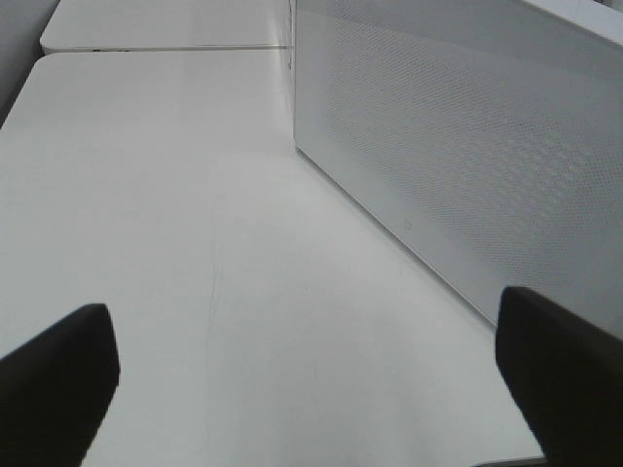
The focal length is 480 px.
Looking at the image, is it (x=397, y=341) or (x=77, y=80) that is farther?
(x=77, y=80)

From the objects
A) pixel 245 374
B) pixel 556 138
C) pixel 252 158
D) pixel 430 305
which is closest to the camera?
pixel 556 138

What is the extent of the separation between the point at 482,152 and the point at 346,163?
171mm

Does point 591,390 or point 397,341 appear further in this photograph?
point 397,341

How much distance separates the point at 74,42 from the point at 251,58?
0.261 metres

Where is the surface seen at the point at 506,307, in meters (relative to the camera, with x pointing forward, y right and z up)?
(0.116, 0.047, -0.023)

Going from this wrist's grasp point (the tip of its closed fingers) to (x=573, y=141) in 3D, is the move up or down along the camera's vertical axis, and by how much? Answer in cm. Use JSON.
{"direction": "up", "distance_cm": 7.2}

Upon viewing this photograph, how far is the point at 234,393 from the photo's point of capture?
14.22 inches

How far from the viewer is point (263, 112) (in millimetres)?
598

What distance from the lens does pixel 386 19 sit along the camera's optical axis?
0.351m

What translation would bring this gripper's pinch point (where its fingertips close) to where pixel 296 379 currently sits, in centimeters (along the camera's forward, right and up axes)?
(24.8, -1.0, -9.7)

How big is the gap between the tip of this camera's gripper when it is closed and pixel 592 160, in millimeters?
225

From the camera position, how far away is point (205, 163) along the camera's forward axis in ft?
1.746

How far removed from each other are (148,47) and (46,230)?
345 mm

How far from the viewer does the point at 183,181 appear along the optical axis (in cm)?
51.3

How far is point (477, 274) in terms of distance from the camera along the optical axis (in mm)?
395

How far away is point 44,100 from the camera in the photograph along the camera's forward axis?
60.7 cm

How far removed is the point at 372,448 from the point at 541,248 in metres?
0.180

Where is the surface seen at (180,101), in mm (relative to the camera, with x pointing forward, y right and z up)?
(609, -163, 140)

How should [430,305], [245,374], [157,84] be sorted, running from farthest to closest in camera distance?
[157,84]
[430,305]
[245,374]

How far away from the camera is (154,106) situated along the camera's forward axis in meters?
0.602

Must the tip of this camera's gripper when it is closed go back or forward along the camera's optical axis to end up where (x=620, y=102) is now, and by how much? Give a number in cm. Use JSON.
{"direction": "forward", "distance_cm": 12.4}

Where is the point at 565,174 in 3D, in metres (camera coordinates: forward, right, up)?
(0.287, 0.151, 0.022)

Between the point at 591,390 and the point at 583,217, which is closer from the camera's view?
the point at 591,390

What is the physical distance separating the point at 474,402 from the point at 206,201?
30.5 centimetres

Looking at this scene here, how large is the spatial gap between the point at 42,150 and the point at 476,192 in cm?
46.6

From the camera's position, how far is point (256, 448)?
33.6 centimetres
